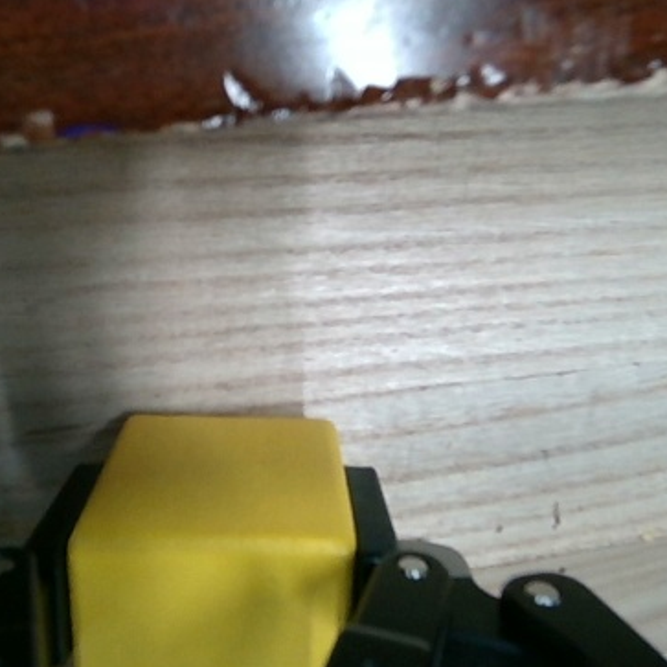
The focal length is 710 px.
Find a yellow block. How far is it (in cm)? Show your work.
Location: (212, 546)
Endpoints: (68, 550), (353, 550)
Span in the image = 353 - 68 = 285 px
Real span: about 4.8 cm
Distance from the camera = focal length * real span / span in the image = 710 * 4.8 / 285 = 12.0 cm
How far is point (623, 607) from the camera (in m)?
0.18
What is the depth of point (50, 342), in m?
0.16
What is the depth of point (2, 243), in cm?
15.5
